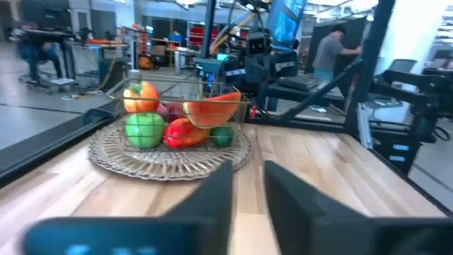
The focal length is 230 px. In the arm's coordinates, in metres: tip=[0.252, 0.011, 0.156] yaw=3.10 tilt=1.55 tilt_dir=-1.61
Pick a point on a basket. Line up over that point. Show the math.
Basket: pixel (157, 129)
Where the gripper would land: below the picture
Gap right in the picture ≈ -0.125 m
Gap up in the picture ≈ 0.273 m
Picture right, in the arm's axes = (cos(yaw), sin(yaw)) = (cos(3.10), sin(3.10)) = (-0.999, 0.042)
Picture up, in the arm's axes = (-sin(yaw), cos(yaw)) = (-0.042, -0.999)
Move = gap right × picture right + gap up × picture up = -0.125 × (-0.999, 0.042) + 0.273 × (-0.042, -0.999) = (0.113, -0.278) m
New position = tip + move = (0.252, 0.011) + (0.113, -0.278) = (0.365, -0.267) m
Length of the move = √(0.113² + (-0.278)²) = 0.300 m
Lined up before the move (within 0.02 m)? 0.300 ≥ 0.02, so no
